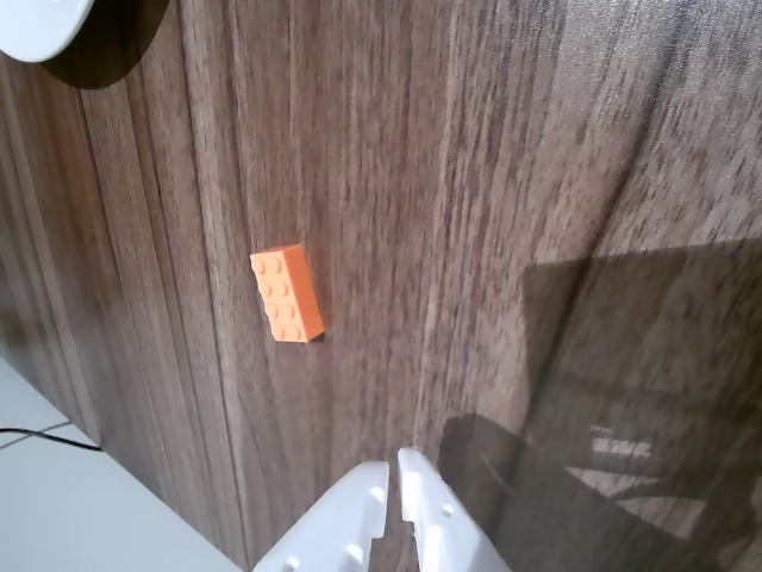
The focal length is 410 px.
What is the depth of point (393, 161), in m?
0.118
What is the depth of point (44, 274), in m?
0.319
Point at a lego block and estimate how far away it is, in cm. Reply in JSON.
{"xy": [287, 291], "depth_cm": 14.6}
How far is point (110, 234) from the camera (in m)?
0.235
